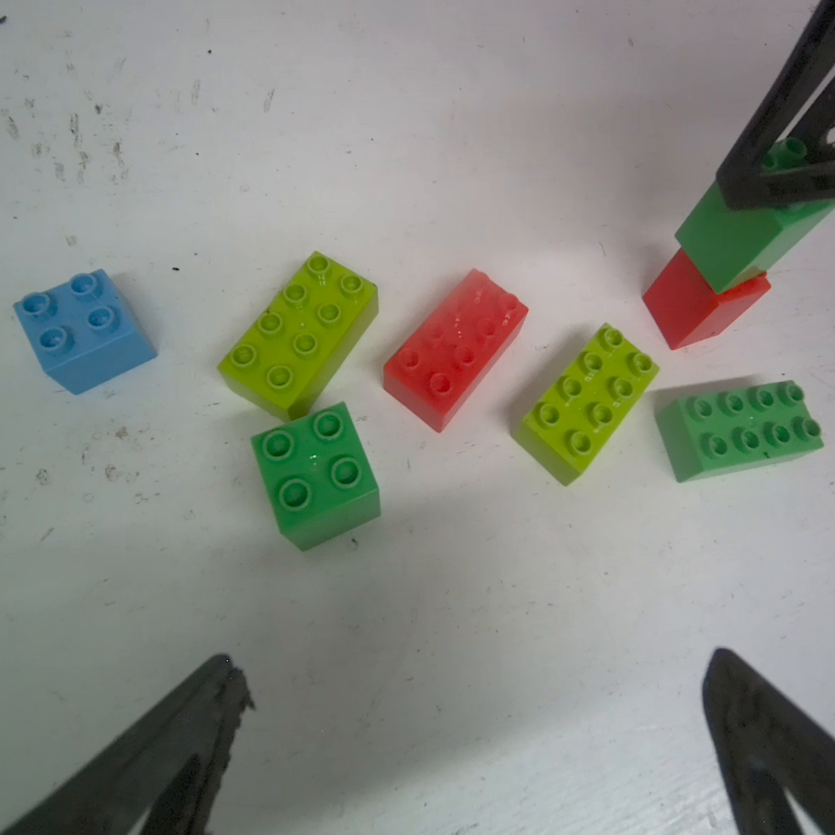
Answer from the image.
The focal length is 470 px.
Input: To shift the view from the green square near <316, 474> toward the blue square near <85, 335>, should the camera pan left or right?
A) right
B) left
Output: B
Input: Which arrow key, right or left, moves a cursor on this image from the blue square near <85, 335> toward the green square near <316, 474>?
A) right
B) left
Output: A
